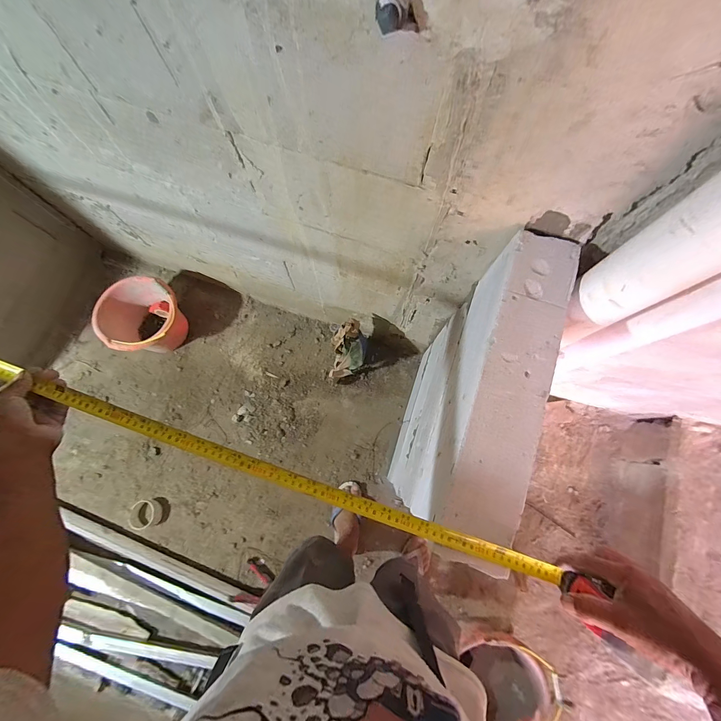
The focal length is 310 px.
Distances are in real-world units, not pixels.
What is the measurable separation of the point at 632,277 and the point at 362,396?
94.9cm

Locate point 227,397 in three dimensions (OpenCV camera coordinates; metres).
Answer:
(-0.527, 0.146, 1.246)

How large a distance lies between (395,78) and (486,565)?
0.61 meters

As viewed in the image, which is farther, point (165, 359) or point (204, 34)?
point (165, 359)

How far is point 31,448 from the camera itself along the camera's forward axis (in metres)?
0.36

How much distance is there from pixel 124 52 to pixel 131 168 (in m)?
0.35

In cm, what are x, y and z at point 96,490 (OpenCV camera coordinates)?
(-97.2, 48.0, 116.0)

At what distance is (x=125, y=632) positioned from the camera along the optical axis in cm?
103.4

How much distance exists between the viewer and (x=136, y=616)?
3.418 ft

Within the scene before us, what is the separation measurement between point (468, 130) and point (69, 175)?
1.06 meters

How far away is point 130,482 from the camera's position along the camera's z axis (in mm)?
1174

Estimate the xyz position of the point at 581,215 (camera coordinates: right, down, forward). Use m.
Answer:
(0.322, -0.212, 0.459)

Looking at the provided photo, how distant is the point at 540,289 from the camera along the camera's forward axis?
47.8cm

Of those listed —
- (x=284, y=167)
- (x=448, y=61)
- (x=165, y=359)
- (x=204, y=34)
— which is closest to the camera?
(x=448, y=61)

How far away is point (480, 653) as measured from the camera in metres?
1.00

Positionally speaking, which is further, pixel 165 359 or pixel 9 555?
pixel 165 359

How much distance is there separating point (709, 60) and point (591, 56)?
93 mm

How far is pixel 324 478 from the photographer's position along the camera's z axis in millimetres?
1168

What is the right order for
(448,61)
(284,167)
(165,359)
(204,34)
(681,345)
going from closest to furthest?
(448,61)
(204,34)
(284,167)
(681,345)
(165,359)

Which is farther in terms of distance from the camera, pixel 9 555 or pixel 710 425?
pixel 710 425

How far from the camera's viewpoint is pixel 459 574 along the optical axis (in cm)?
111.0

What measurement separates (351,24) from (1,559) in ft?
2.07

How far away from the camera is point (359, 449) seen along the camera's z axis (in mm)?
1207
